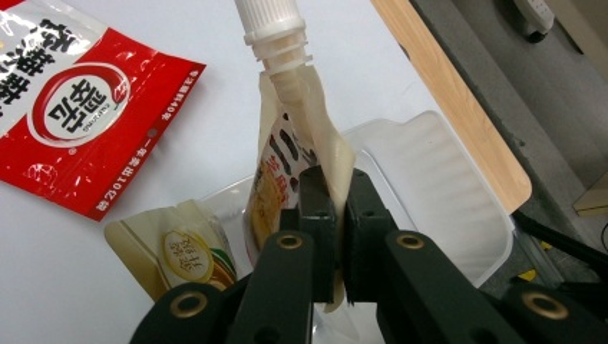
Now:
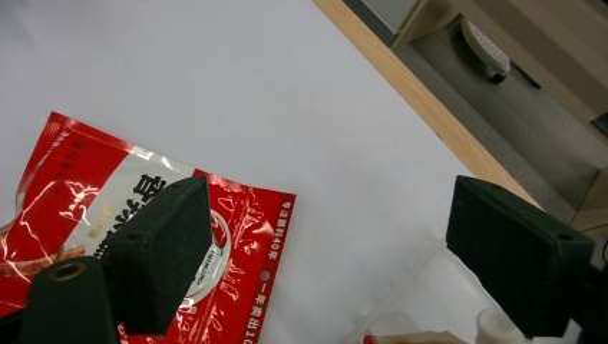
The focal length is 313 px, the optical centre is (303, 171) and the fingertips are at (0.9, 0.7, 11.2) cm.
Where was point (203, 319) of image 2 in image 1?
[80, 161]
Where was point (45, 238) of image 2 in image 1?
out of view
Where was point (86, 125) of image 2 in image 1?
out of view
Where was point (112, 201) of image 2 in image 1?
[5, 36]
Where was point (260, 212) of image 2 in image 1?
[166, 77]
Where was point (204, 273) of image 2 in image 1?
[93, 121]
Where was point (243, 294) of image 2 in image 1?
[125, 145]
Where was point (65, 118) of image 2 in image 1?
out of view
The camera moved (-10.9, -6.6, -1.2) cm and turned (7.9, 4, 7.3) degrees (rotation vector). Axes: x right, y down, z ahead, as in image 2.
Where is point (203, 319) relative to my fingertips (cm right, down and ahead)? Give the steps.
In image 1: (80, 161)
Lens distortion: small
Without the rotation = (80, 161) rotated by (-7.9, -4, -7.3) degrees = (46, 237)
Parallax in x = 46 - 203 = -157 px
Pixels from centre = 46 - 303 = -257 px
Depth = (focal length * move right - pixels from centre * move ahead) / parallax = (313 * (-10.9) - (-257) * (-1.2)) / (-157) = (-3411.7 - 308.4) / (-157) = -3720.1 / (-157) = 23.7 cm
Right of the camera = (x - centre x) * depth / focal length = (203 - 303) * 23.7 / 313 = -7.6 cm
Down from the camera = (y - centre y) * depth / focal length = (319 - 171) * 23.7 / 313 = 11.2 cm
Offset = (right, down, depth) - fingertips = (-7.6, 11.2, 23.7) - (0.9, 0.7, 11.2) = (-8.5, 10.5, 12.5) cm
Between the fingers? no
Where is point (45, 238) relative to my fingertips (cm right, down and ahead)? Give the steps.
In image 1: out of view, so can't triangulate
Depth ≈ 21.8 cm
Right of the camera ≈ -18.2 cm
Down from the camera ≈ 4.7 cm
Offset = (right, down, depth) - fingertips = (-18.2, 4.7, 21.8) - (0.9, 0.7, 11.2) = (-19.1, 4.0, 10.6) cm
Between the fingers? no
